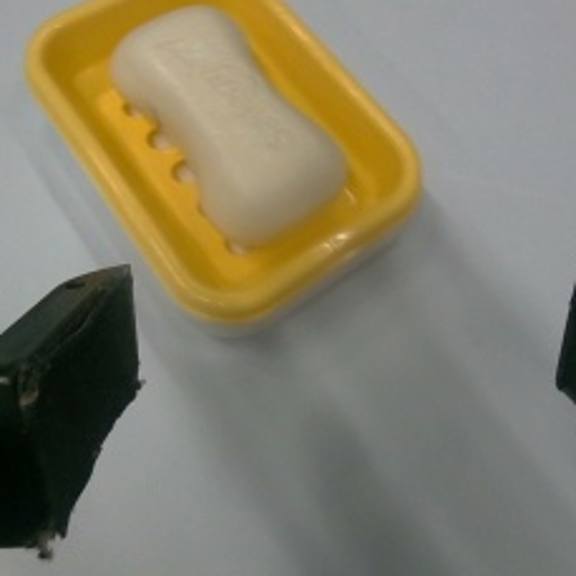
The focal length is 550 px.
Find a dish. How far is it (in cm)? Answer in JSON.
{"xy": [315, 275], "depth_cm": 16.7}
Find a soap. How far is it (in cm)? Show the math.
Pixel: (227, 121)
Endpoints: (150, 20), (303, 220)
Span in pixels = √((303 - 150)² + (220 - 20)²) = 252 px
Physical span ≈ 8.7 cm
Depth = focal length × physical span / span in pixels = 550 × 8.7 / 252 = 19.0 cm
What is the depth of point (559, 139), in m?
0.234
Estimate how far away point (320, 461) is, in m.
0.181
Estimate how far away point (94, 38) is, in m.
0.198
